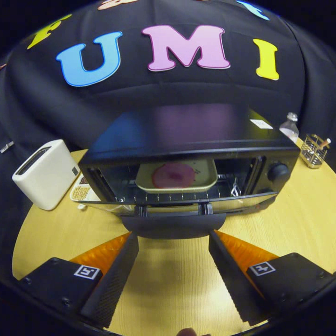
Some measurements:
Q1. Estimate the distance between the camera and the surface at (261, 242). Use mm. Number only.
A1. 222

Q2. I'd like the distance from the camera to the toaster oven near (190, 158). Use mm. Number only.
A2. 170

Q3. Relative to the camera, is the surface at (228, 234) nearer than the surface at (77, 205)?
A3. Yes

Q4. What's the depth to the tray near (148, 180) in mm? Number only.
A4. 291

